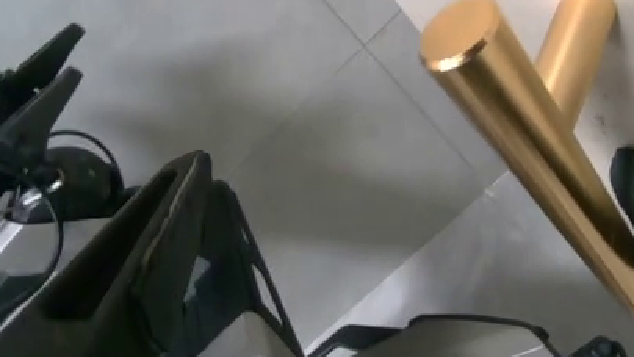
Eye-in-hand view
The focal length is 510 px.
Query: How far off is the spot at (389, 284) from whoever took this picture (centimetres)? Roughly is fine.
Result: Approximately 99 cm.
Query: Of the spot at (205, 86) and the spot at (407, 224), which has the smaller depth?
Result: The spot at (205, 86) is closer.
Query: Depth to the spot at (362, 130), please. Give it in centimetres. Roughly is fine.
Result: That's 74 cm.
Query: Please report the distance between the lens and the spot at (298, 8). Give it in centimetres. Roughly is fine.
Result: It's 62 cm away.
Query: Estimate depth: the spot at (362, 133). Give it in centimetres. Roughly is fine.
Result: Close to 75 cm.
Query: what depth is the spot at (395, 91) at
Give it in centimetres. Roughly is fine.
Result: The depth is 71 cm.
